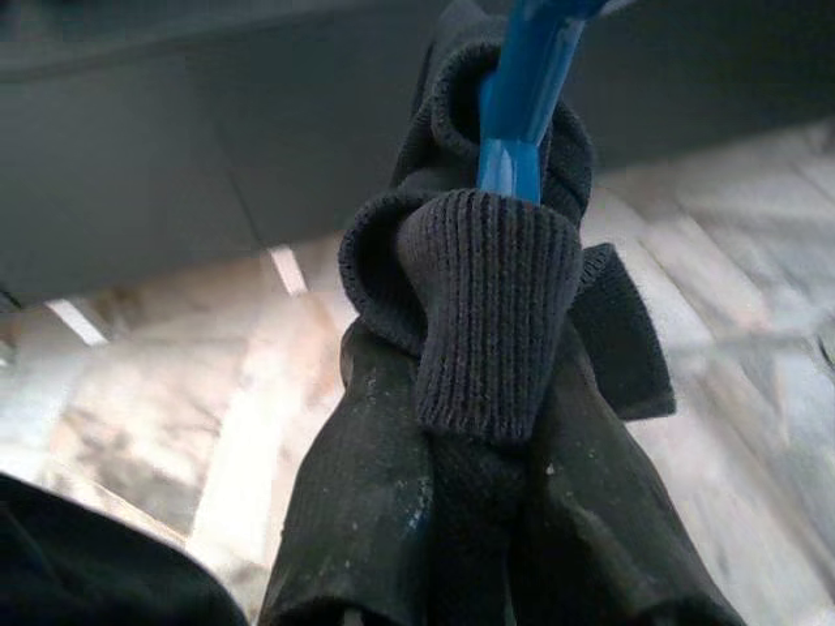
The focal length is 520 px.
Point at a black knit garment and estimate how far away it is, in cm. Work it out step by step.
Pixel: (488, 260)
Edge pixels: (457, 433), (498, 196)
Apparent size = √((498 - 457)² + (433 - 196)²) = 241 px
Real size ≈ 2.8 cm
Depth = focal length × real size / apparent size = 520 × 2.8 / 241 = 6.0 cm
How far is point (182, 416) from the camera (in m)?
0.858
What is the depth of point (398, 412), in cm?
6.3
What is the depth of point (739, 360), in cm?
84.3
